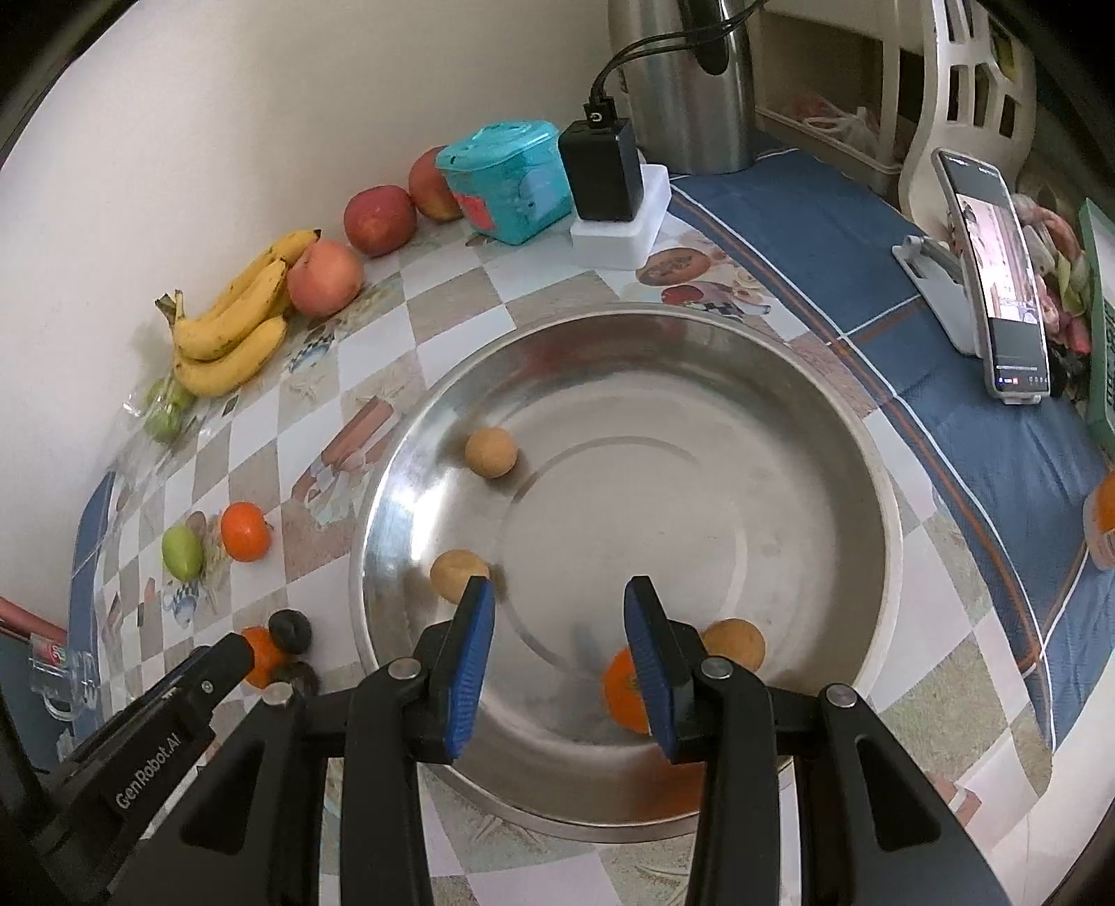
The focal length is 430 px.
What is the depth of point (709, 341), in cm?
18.9
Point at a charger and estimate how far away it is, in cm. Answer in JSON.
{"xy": [598, 149], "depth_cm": 19.0}
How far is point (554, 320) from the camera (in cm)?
20.8
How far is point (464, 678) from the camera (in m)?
0.078
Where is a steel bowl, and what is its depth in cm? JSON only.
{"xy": [683, 451], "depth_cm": 19.7}
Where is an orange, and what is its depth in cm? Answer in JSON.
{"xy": [245, 533], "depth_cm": 21.6}
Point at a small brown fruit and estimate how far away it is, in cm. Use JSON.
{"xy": [489, 451], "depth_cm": 20.0}
